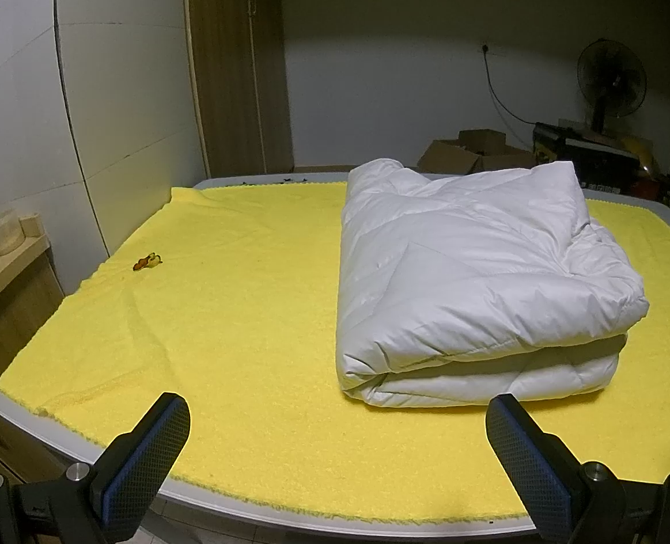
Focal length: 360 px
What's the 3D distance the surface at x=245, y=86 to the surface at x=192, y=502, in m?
1.429
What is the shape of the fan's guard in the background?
Round
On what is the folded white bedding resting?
The folded white bedding is resting on a yellow cloth that covers a table.
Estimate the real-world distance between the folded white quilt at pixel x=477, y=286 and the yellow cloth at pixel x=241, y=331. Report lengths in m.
0.275
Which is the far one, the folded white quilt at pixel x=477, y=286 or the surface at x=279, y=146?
surface at x=279, y=146
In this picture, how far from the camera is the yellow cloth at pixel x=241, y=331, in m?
0.410
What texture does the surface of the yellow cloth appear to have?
Soft and fuzzy
